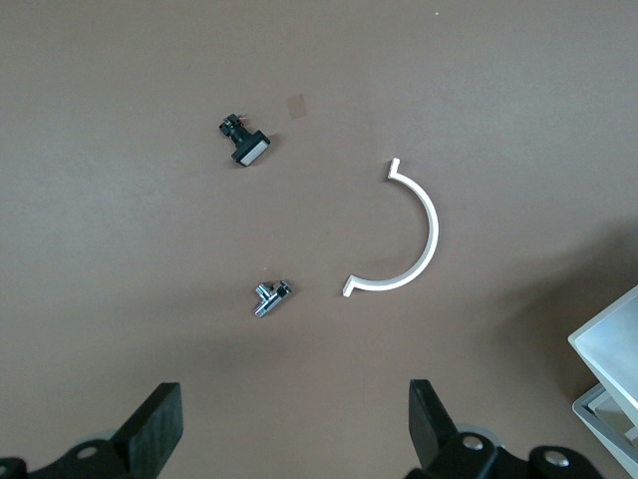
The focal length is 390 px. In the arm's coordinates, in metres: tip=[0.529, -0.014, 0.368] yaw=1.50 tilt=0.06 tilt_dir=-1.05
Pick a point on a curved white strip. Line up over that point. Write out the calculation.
Curved white strip: at (355, 281)
Where the gripper would land: (329, 255)
Offset right in the picture ≈ 0.034 m
Offset up in the picture ≈ -0.033 m
Picture right, in the arm's axes = (cos(yaw), sin(yaw)) = (cos(1.50), sin(1.50)) = (0.071, 0.997)
Picture up, in the arm's axes = (-sin(yaw), cos(yaw)) = (-0.997, 0.071)
Move = offset right * picture right + offset up * picture up = 0.034 * (0.071, 0.997) + (-0.033) * (-0.997, 0.071) = (0.035, 0.032) m
New position = tip + move = (0.529, -0.014) + (0.035, 0.032) = (0.564, 0.018) m
Distance to move = sqrt(0.035^2 + 0.032^2) = 0.047 m
Lined up before the move (within 0.02 m)? 0.047 >= 0.02, so no
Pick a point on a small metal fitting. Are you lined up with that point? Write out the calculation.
Small metal fitting: at (271, 294)
Where the gripper would land: (329, 255)
Offset right in the picture ≈ -0.079 m
Offset up in the picture ≈ -0.050 m
Picture right, in the arm's axes = (cos(yaw), sin(yaw)) = (cos(1.50), sin(1.50)) = (0.071, 0.997)
Picture up, in the arm's axes = (-sin(yaw), cos(yaw)) = (-0.997, 0.071)
Move = offset right * picture right + offset up * picture up = -0.079 * (0.071, 0.997) + (-0.050) * (-0.997, 0.071) = (0.044, -0.082) m
New position = tip + move = (0.529, -0.014) + (0.044, -0.082) = (0.573, -0.096) m
Distance to move = sqrt(0.044^2 + (-0.082)^2) = 0.093 m
Lined up (within 0.02 m)? 0.093 >= 0.02, so no
